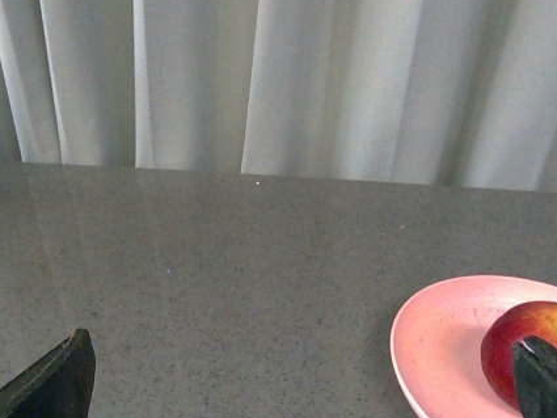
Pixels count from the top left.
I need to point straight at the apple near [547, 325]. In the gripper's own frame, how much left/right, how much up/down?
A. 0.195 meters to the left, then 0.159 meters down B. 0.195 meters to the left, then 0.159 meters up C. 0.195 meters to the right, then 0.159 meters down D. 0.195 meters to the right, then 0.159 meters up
C
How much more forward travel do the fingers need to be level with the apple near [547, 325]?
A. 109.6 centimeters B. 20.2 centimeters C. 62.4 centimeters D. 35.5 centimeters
B
